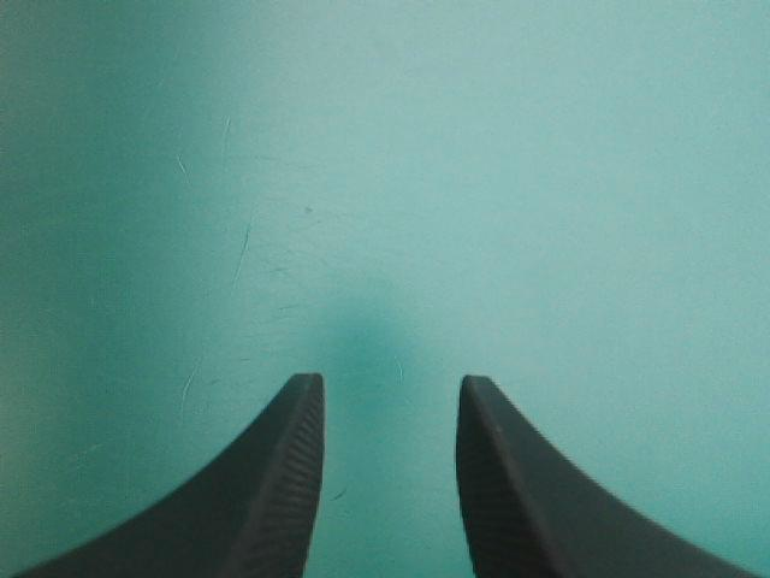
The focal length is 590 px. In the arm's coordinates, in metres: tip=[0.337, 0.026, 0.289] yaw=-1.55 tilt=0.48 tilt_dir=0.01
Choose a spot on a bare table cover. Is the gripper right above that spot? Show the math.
Bare table cover: at (481, 182)
Spot straight below the gripper: (380, 363)
Error right in the image ≈ 0.056 m
Error up in the image ≈ 0.105 m
Image right, in the arm's axes = (cos(yaw), sin(yaw)) = (cos(-1.55), sin(-1.55)) = (0.021, -1.000)
Image up, in the arm's axes = (-sin(yaw), cos(yaw)) = (1.000, 0.021)
Move = error right × image right + error up × image up = 0.056 × (0.021, -1.000) + 0.105 × (1.000, 0.021) = (0.106, -0.054) m
New position = tip + move = (0.337, 0.026) + (0.106, -0.054) = (0.443, -0.028) m
Distance to move = √(0.106² + (-0.054)²) = 0.119 m
Lined up (within 0.02 m)? 0.119 ≥ 0.02, so no
